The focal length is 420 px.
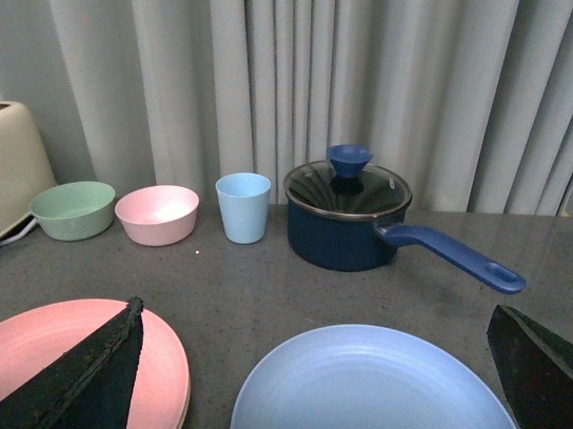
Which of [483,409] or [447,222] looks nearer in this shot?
[483,409]

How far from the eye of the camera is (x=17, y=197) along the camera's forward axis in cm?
61.8

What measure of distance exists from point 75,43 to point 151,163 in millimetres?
221

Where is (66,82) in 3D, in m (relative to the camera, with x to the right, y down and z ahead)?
(-0.344, -0.207, 0.650)

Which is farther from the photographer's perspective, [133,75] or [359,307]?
[133,75]

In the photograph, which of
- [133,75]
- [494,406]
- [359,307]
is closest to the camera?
[494,406]

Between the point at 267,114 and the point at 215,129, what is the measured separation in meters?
0.095

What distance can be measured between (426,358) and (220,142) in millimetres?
440

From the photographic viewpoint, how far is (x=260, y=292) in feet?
1.704

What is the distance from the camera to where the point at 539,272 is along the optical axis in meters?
0.569

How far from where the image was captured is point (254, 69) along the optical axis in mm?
610

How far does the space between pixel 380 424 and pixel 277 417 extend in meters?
0.088

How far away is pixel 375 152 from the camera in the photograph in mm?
707

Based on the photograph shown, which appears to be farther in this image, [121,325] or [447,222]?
[447,222]

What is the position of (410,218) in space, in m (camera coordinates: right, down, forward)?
(0.209, 0.006, 0.713)

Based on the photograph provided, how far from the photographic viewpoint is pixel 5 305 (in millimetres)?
490

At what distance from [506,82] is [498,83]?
0.034 ft

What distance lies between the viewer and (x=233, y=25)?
570mm

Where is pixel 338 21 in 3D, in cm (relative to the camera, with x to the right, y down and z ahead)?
(7.2, -26.7, 58.3)

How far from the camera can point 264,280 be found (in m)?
0.542

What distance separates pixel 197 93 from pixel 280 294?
0.344 metres

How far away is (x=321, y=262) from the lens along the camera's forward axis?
566 mm

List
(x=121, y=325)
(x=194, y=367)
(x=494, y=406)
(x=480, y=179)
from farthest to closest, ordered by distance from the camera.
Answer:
(x=480, y=179)
(x=194, y=367)
(x=494, y=406)
(x=121, y=325)
